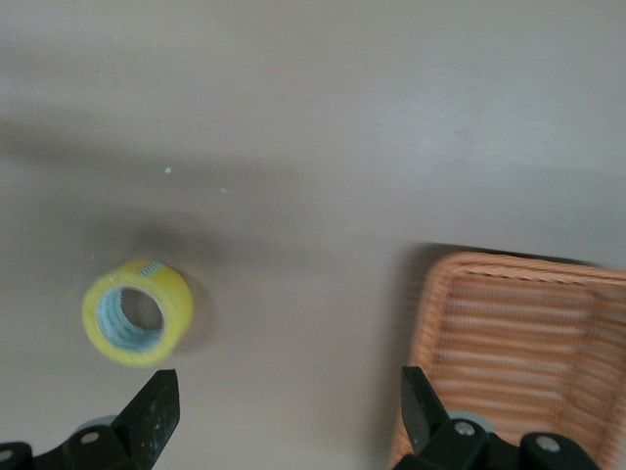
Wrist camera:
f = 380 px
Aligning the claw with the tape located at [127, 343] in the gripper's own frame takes 190 mm left and 83 mm down.
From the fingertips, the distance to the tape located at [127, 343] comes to 314 mm.
